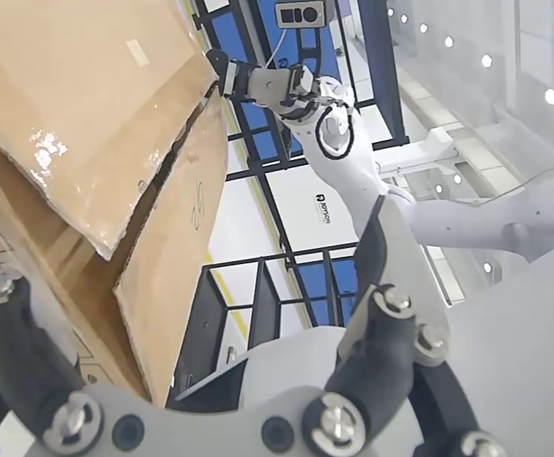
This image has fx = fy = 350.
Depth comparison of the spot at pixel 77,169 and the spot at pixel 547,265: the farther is the spot at pixel 547,265.
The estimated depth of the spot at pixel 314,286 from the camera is 3872 millimeters.
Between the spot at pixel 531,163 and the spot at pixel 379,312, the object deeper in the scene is the spot at pixel 531,163.
